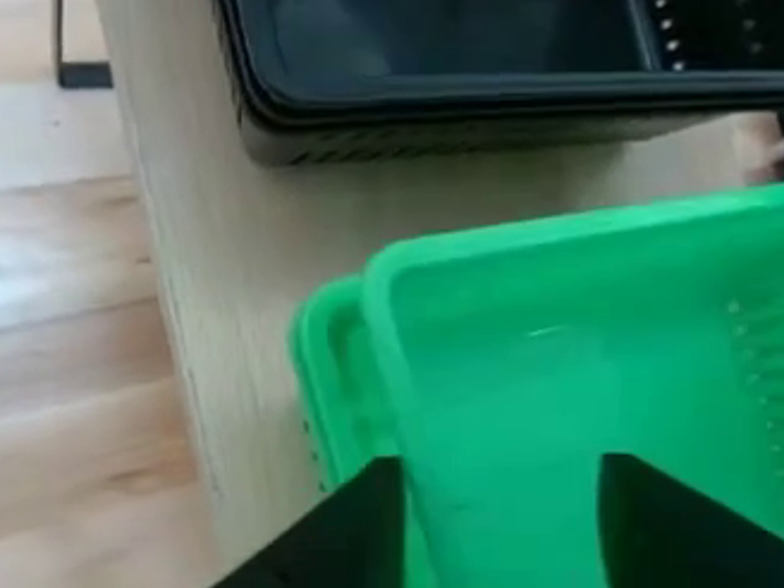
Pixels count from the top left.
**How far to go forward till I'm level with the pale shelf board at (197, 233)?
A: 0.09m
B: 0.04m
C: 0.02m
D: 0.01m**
A

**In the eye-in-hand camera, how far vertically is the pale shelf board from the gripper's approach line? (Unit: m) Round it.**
up by 0.02m

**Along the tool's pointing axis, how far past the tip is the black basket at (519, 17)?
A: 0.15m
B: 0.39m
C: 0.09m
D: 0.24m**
A

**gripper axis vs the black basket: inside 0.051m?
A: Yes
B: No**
B

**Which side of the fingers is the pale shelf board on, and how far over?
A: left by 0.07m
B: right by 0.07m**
A

